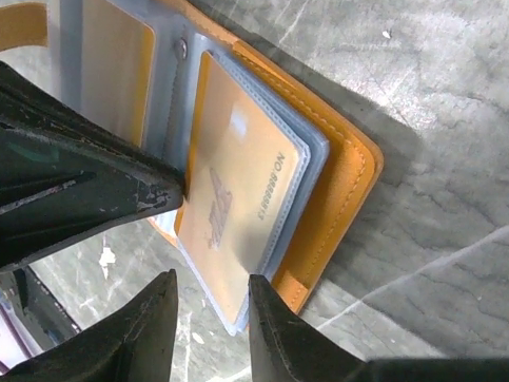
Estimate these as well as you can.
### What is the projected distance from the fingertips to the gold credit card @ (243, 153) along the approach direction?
2.6 cm

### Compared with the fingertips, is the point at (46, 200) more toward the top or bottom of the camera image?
top

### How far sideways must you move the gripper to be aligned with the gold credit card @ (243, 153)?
1.0 cm right

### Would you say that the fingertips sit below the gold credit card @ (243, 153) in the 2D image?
yes

